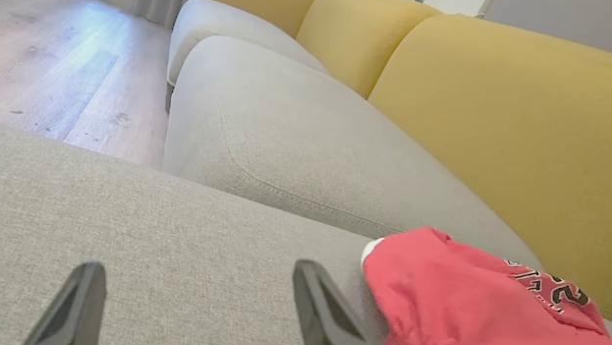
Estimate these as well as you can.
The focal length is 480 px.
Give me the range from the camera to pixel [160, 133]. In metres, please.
Approximately 1.56 m.
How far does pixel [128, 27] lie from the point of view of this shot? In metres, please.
Approximately 2.90 m.
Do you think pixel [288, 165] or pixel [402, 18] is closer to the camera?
Pixel [288, 165].
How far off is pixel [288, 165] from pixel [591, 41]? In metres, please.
Approximately 1.15 m.
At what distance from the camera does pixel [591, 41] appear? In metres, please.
Approximately 1.46 m.
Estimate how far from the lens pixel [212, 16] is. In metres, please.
Approximately 1.89 m.
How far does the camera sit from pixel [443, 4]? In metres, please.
Approximately 2.22 m.
